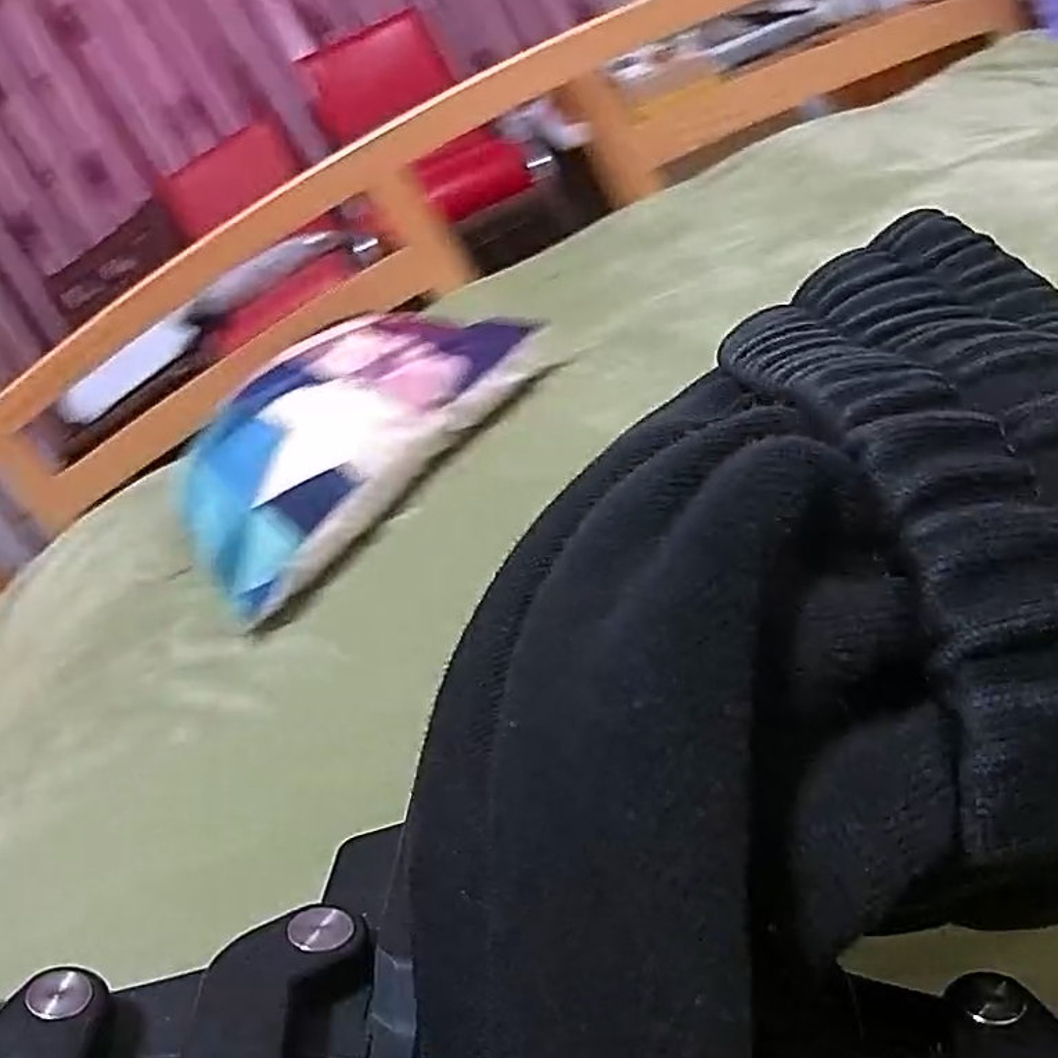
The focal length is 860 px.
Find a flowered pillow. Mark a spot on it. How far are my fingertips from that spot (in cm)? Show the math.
Where the fingertips would meet: at (533, 783), depth: about 12.9 cm
Flowered pillow: at (303, 461), depth: about 67.2 cm
Ahead = object depth - fingertip depth = 67.2 - 12.9 = 54.3 cm
Right of the fingertips: about -18.0 cm
Down from the fingertips: about -10.6 cm
Total distance = sqrt(ahead^2 + right^2 + down^2) = sqrt(54.3^2 + (-18.0)^2 + (-10.6)^2) = 58.2 cm
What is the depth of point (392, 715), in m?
0.499
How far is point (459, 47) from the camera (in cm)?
206.6
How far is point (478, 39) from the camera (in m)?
2.065
